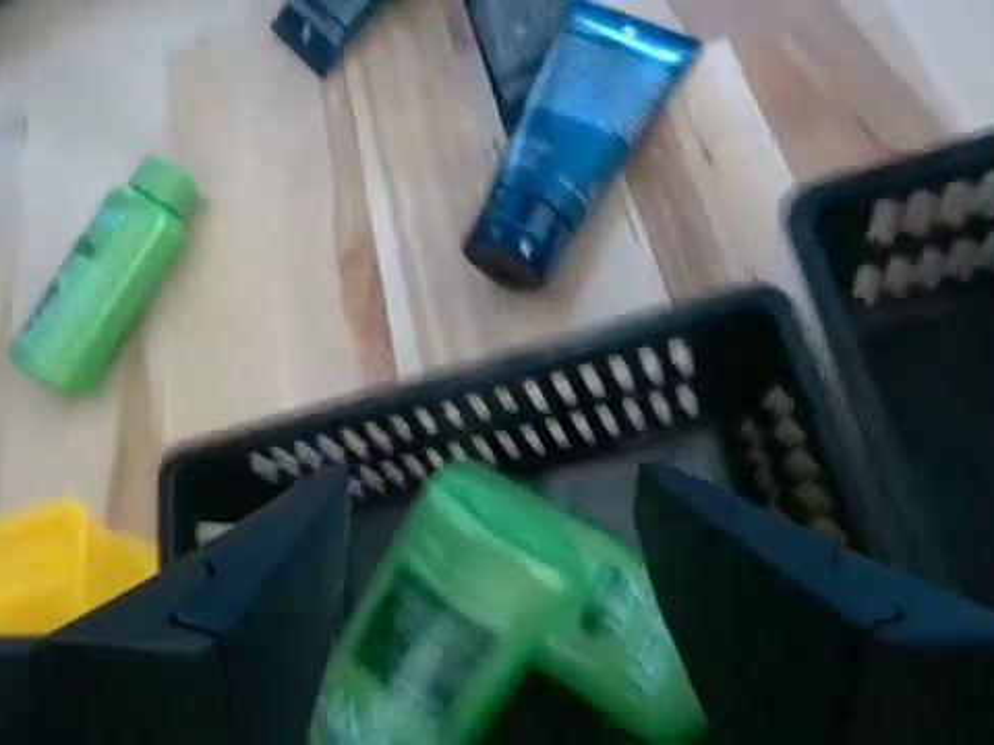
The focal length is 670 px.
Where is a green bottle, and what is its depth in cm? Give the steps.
Position in the image: (88, 311)
Endpoints: (43, 381), (180, 168)
Size in the image = √((180 - 43)² + (381 - 168)²) = 253 px
True size ≈ 9.5 cm
Distance from the camera = focal length × true size / size in the image = 670 × 9.5 / 253 = 25.2 cm
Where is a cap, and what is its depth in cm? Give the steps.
Position in the image: (162, 179)
Endpoints: (139, 166), (198, 204)
Size in the image = √((198 - 139)² + (204 - 166)²) = 70 px
True size ≈ 2.6 cm
Distance from the camera = focal length × true size / size in the image = 670 × 2.6 / 70 = 24.9 cm
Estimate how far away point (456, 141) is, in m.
0.240
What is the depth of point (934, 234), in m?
0.150
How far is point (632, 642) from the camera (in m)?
0.148
